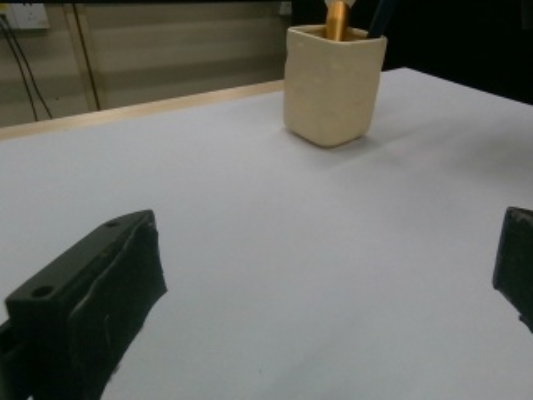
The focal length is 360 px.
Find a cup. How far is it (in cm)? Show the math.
Position in the image: (332, 69)
Endpoints: (330, 146), (336, 43)
Span in the image = sqrt((336 - 330)^2 + (146 - 43)^2) = 103 px
Physical span ≈ 10.0 cm
Depth = focal length * physical span / span in the image = 360 * 10.0 / 103 = 35.0 cm
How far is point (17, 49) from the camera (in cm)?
114.7
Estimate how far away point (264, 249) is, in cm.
25.1
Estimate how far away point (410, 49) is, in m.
1.122
